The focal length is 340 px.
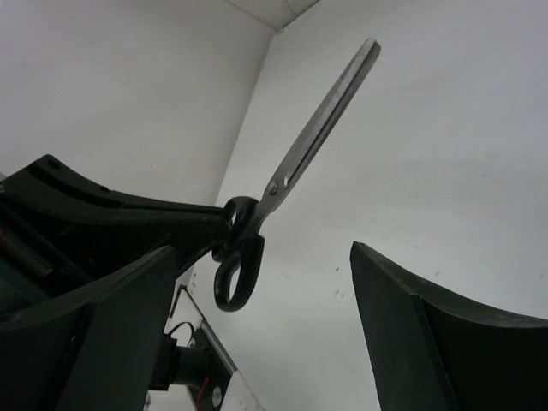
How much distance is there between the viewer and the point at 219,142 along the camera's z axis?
2.936 feet

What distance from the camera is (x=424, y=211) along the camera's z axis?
316 millimetres

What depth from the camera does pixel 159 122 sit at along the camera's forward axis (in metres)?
0.831

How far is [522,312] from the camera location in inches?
8.80

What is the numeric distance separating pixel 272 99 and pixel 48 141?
505 mm

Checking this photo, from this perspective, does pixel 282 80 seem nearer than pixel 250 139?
Yes

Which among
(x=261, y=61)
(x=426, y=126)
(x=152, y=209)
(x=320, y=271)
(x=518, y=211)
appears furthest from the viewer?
(x=261, y=61)

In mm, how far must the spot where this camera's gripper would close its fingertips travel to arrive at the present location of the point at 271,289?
370

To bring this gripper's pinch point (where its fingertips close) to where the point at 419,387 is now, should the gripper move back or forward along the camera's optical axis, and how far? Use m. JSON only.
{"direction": "back", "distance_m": 0.070}

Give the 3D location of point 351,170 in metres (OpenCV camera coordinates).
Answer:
(0.096, -0.047, 0.430)

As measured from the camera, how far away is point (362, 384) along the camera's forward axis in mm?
316

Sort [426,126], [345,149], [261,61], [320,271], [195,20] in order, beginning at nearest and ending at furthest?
[426,126]
[320,271]
[345,149]
[195,20]
[261,61]

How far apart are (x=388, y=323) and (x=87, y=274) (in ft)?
0.545

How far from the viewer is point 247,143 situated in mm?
795

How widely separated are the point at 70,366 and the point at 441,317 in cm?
8.0

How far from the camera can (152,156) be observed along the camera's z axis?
83.2cm

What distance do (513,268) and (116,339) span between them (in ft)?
0.842

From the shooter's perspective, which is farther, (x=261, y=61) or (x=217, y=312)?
(x=261, y=61)

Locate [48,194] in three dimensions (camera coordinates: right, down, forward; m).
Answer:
(-0.123, -0.007, 0.182)

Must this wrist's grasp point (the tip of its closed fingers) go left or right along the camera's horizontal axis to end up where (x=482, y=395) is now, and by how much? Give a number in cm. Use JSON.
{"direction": "right", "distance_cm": 4.2}

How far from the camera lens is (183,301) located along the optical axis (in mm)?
834

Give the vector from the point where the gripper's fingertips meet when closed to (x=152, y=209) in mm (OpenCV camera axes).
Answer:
(-71, -18, 59)

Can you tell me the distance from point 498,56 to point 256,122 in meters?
0.551

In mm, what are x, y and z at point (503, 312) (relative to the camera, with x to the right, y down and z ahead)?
(51, 24, 75)

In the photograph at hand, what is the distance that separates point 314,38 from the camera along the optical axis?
649mm

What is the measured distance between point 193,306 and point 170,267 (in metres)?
0.679

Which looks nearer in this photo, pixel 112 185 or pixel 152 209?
pixel 152 209
